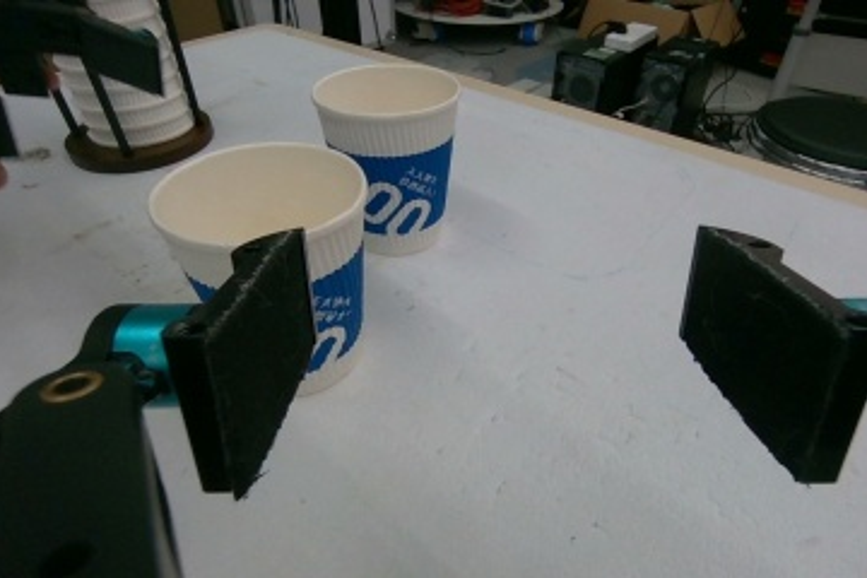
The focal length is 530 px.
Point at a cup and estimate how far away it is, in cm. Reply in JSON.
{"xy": [398, 148], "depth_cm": 26.4}
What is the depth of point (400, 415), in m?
0.229
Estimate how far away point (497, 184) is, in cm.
38.3
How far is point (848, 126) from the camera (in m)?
0.994
